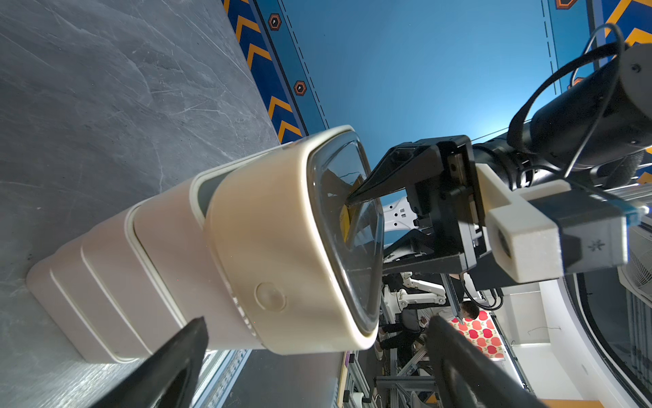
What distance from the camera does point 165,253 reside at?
0.491ft

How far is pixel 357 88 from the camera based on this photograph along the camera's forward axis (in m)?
0.709

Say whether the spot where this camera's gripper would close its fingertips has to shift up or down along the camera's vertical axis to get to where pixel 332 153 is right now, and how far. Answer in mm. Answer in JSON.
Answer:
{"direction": "up", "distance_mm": 77}

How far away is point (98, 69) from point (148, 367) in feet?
1.403

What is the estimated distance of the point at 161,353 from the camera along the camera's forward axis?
0.073m

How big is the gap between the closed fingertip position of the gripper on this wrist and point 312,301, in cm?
1.5

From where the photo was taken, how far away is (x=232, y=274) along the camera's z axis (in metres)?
0.119

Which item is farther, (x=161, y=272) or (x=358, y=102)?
(x=358, y=102)

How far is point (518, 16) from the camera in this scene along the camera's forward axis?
552mm

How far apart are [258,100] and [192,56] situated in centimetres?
22.0

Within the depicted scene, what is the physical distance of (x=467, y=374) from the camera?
0.246 ft

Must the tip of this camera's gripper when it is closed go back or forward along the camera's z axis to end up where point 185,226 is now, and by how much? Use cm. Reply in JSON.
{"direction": "forward", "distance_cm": 4.2}

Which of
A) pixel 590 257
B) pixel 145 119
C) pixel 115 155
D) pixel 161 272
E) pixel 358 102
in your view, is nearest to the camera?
pixel 590 257

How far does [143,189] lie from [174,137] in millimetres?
112

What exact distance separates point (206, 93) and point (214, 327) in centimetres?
49.2

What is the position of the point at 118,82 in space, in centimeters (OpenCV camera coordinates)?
(-30.2, -16.6, 34.3)

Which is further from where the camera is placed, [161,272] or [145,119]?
[145,119]

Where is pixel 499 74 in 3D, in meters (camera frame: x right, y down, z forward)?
(0.478, -0.310, 0.604)

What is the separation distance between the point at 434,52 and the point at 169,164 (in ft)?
2.274

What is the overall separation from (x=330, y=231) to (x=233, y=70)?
26.05 inches

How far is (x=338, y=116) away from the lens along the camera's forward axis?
75.3cm

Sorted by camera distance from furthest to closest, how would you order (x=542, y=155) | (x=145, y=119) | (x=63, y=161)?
(x=145, y=119) > (x=63, y=161) > (x=542, y=155)

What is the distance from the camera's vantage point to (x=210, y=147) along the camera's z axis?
47.4 cm

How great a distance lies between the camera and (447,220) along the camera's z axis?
0.211 meters

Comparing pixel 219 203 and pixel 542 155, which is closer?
pixel 219 203

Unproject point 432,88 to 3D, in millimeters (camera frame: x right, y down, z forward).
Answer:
(325, -299, 655)

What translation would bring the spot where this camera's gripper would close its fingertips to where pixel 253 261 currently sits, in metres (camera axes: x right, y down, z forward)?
(-0.033, -0.022, 0.017)
